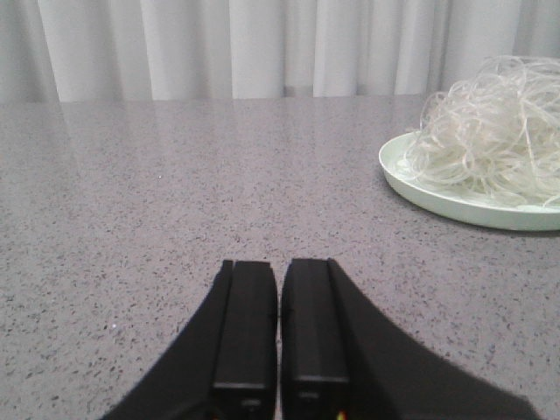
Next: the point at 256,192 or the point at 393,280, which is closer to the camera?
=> The point at 393,280 sits closer.
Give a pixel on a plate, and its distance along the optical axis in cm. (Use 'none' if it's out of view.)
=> 454,199, 29.5 cm
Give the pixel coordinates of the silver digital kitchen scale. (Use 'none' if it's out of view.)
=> none
